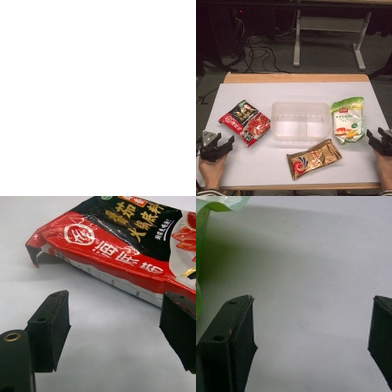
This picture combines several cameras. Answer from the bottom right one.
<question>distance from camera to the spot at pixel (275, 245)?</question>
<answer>216 millimeters.</answer>
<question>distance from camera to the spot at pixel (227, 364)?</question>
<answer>71 millimeters.</answer>
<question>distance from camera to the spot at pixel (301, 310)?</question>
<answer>166 millimeters.</answer>
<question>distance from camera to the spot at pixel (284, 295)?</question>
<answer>175 millimeters.</answer>
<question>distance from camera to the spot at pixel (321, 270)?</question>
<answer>195 millimeters.</answer>
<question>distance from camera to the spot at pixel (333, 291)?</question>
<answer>179 millimeters.</answer>
